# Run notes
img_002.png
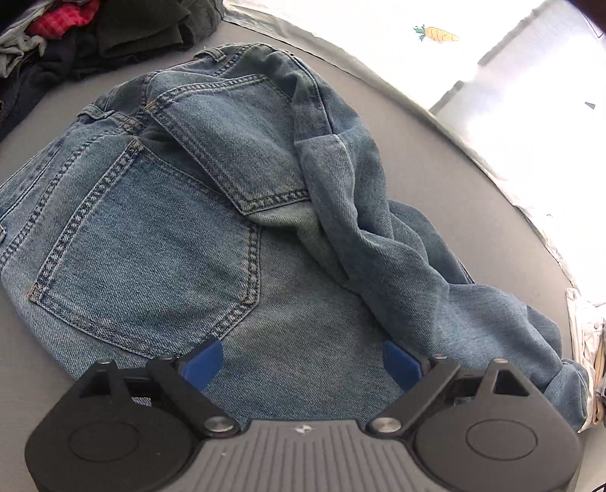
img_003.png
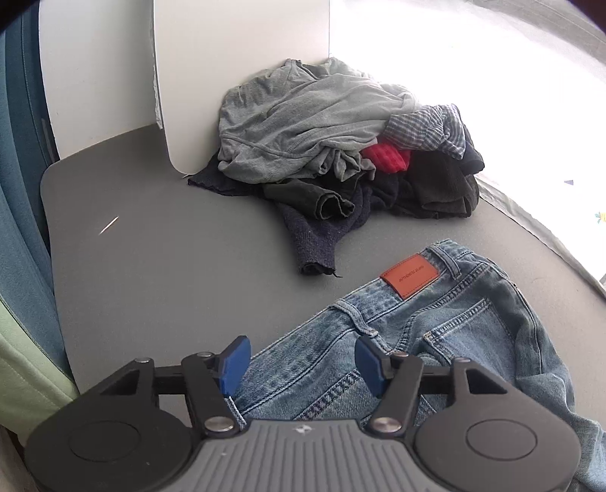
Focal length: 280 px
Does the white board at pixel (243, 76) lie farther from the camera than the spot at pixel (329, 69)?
No.
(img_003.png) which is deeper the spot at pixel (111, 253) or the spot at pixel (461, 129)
The spot at pixel (461, 129).
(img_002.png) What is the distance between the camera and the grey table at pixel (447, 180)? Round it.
0.34 meters.
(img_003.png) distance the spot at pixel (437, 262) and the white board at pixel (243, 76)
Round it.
0.45 meters.
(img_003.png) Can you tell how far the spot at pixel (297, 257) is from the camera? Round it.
0.34 meters.
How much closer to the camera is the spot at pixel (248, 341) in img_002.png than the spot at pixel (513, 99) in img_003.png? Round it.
0.19 meters.
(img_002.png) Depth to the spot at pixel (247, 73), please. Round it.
0.22 meters.
